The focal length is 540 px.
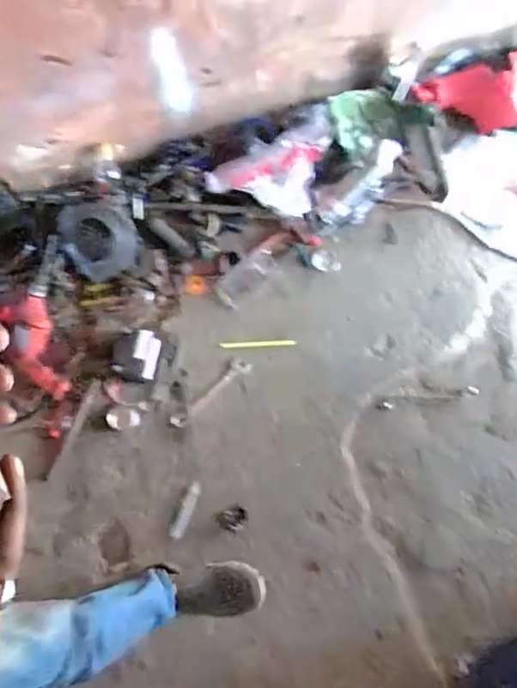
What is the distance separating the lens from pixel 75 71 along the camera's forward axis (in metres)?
1.036

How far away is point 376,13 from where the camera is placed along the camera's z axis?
1.144 m

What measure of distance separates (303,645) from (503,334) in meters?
0.865

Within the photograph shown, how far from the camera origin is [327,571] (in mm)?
1221

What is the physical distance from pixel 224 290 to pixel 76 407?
0.448 meters

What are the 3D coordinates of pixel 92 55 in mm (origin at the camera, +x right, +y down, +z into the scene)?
(-312, -543, 1015)

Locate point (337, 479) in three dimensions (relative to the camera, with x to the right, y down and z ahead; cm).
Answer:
(18.1, 31.3, 124.3)

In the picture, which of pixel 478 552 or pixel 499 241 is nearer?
pixel 478 552

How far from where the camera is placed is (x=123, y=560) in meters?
1.228

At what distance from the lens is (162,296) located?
1322mm

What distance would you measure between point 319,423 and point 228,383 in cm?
23.5

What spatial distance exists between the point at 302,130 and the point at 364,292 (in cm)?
41.2

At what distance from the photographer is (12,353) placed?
1248mm

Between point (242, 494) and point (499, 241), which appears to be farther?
point (499, 241)

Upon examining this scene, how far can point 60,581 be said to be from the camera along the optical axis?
1.202 meters

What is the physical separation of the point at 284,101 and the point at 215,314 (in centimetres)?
55.1

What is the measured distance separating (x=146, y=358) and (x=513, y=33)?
47.83 inches

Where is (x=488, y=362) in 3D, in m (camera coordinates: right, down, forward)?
(0.564, 0.045, 1.327)

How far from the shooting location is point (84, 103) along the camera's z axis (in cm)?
112.3

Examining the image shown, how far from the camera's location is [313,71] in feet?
4.152

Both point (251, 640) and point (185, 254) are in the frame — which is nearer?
point (251, 640)
